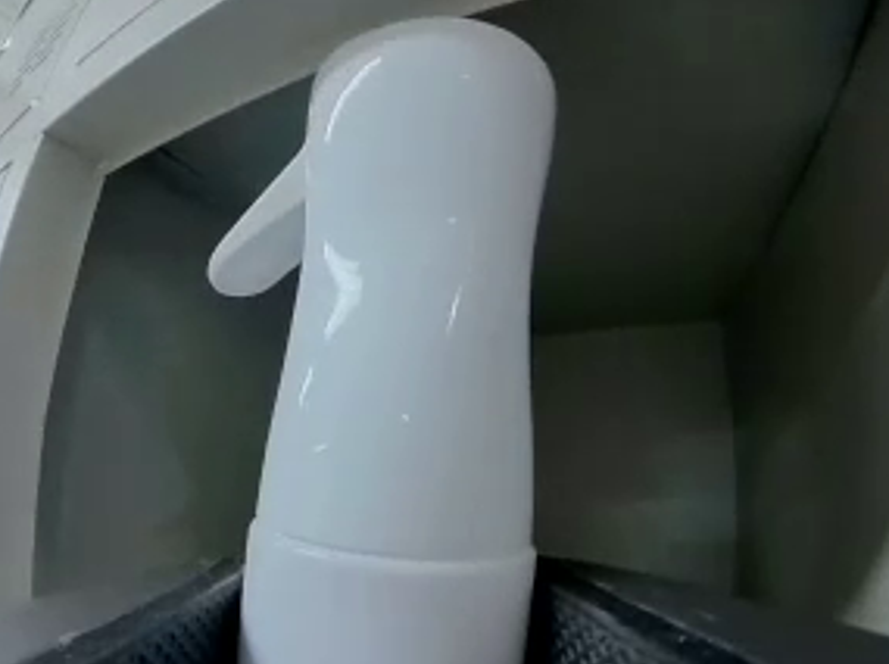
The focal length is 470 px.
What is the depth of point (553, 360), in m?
0.43
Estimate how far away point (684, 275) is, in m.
0.28
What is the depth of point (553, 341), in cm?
43.0
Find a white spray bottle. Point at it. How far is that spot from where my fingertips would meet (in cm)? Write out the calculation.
Where the fingertips would meet: pixel (353, 543), depth ≈ 10.7 cm
White spray bottle: pixel (391, 456), depth ≈ 7.2 cm
Forward = object depth - fingertip depth = 7.2 - 10.7 = -3.5 cm
Right of the fingertips ≈ 0.8 cm
Down from the fingertips ≈ -3.2 cm
Total distance = sqrt(forward^2 + right^2 + down^2) = sqrt((-3.5)^2 + 0.8^2 + (-3.2)^2) = 4.8 cm
